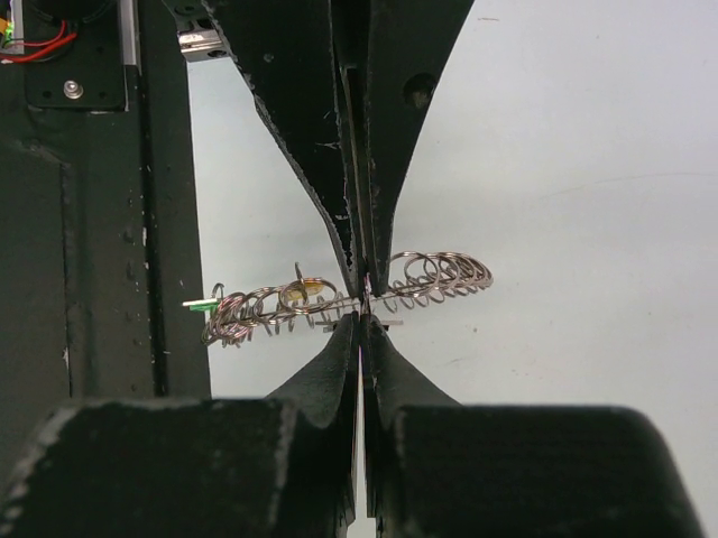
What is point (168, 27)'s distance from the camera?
393 millimetres

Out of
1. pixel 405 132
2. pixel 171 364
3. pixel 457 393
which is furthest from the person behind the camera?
pixel 457 393

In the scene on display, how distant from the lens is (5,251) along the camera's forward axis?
332 millimetres

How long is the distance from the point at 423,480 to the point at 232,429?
0.01 m

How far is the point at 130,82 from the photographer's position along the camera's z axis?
14.59 inches

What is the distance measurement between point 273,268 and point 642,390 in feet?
1.34

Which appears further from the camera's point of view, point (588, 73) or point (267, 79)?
point (588, 73)

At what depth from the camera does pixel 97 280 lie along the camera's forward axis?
0.35 meters

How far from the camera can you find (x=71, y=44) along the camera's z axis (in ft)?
1.17

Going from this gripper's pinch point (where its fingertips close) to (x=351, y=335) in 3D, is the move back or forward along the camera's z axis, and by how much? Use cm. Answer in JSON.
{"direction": "back", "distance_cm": 3.2}

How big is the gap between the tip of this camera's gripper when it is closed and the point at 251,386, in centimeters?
25.4

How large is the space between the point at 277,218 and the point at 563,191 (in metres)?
0.31

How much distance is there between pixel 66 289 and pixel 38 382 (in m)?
0.07

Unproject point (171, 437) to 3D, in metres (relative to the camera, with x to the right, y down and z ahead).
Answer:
(-0.014, 0.012, 0.033)

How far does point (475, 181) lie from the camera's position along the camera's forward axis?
17.56 inches

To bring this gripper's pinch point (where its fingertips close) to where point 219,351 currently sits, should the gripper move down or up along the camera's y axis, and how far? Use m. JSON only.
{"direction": "down", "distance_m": 0.050}

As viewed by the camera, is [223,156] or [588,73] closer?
[223,156]

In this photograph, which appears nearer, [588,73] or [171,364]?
[171,364]

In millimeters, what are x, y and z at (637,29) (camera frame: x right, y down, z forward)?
(333, -295, 527)

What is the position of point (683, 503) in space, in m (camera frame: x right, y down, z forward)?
(0.022, 0.016, 0.030)

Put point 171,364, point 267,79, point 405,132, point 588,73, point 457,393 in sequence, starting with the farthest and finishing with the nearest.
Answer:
1. point 588,73
2. point 457,393
3. point 171,364
4. point 405,132
5. point 267,79

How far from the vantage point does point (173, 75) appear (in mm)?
388

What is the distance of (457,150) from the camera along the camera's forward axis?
44.5 centimetres

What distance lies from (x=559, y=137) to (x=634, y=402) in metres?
0.30

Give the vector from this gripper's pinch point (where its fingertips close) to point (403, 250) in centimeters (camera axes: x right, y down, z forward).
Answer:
(3.8, -3.7, 26.7)

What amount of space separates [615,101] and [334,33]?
533mm

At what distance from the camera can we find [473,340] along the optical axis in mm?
425
